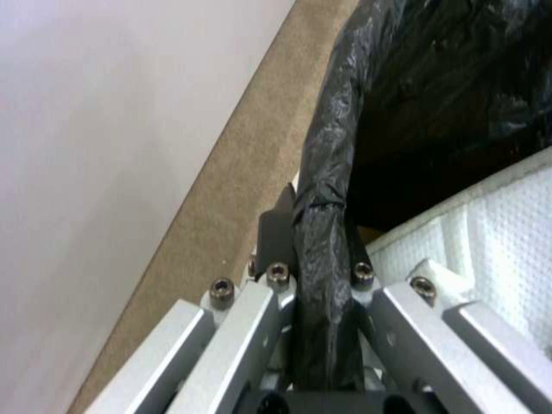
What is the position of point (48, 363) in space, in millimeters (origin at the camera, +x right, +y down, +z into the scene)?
(-294, 151, 359)

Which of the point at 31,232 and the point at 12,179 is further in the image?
the point at 31,232

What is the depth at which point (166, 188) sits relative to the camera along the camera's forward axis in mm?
503

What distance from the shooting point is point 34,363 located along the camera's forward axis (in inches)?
13.33

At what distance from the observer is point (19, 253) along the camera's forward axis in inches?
11.02

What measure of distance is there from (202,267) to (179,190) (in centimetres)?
12.4

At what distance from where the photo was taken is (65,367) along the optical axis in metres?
0.392

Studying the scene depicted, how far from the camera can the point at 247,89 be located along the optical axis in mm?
740

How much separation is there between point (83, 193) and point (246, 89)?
0.487 m

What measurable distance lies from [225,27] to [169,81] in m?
0.174

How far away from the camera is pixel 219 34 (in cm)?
52.4

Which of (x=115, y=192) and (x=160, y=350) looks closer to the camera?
(x=160, y=350)

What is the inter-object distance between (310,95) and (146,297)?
53.2 centimetres

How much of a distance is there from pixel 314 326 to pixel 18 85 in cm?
29.1

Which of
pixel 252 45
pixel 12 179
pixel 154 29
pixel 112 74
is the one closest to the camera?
pixel 12 179

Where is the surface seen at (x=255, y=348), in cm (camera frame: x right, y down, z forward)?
(-0.6, 2.9, 7.8)

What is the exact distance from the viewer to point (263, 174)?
62.9 centimetres

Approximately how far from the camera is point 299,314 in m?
0.097

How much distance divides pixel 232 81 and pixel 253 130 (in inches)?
3.91

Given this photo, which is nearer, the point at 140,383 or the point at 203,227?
the point at 140,383

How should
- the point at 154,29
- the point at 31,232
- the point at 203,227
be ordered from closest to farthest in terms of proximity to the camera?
the point at 31,232 < the point at 154,29 < the point at 203,227

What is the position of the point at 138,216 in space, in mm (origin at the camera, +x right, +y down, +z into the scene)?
(-221, 11, 450)

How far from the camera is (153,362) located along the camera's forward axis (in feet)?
0.233
